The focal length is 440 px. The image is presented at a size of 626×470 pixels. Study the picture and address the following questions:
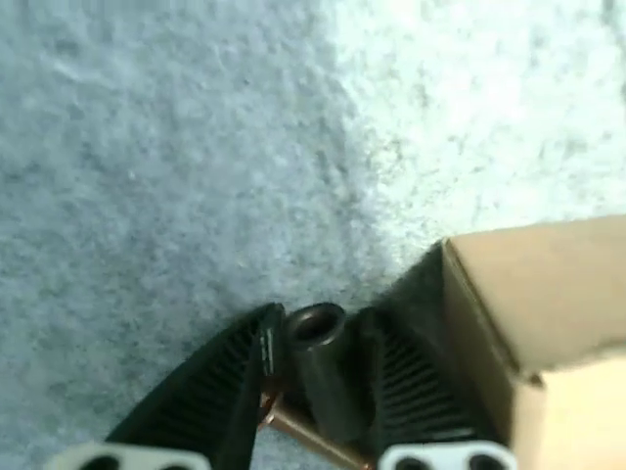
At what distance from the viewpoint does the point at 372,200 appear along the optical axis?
106 millimetres

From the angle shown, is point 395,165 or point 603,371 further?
point 395,165

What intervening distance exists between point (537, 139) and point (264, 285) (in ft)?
0.244

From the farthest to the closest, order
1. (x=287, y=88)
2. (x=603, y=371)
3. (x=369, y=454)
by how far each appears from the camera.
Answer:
(x=369, y=454) > (x=287, y=88) > (x=603, y=371)

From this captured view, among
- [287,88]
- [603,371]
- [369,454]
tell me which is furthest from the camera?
[369,454]

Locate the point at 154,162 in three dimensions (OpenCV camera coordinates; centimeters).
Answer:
(-4.0, -1.7, 10.4)

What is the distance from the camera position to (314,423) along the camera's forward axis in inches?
4.83

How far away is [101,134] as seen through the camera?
0.101 m

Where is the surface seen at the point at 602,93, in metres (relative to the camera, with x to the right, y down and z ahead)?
(0.059, -0.030, 0.094)

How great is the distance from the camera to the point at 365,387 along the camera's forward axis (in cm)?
11.6

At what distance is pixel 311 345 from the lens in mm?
108

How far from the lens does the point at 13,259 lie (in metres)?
0.117

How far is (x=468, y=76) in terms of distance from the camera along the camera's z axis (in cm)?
9.4

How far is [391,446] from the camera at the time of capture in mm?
78

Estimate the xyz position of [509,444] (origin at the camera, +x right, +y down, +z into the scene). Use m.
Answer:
(0.032, 0.036, 0.077)

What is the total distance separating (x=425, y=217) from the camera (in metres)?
0.108

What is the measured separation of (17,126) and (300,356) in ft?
0.279

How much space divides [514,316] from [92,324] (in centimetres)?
11.0

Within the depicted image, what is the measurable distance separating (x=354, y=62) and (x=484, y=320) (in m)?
0.059

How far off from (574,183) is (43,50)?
121 mm

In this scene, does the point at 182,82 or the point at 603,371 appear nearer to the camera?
the point at 603,371

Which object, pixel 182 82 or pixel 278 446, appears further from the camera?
pixel 278 446

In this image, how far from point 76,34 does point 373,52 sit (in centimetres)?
6.2
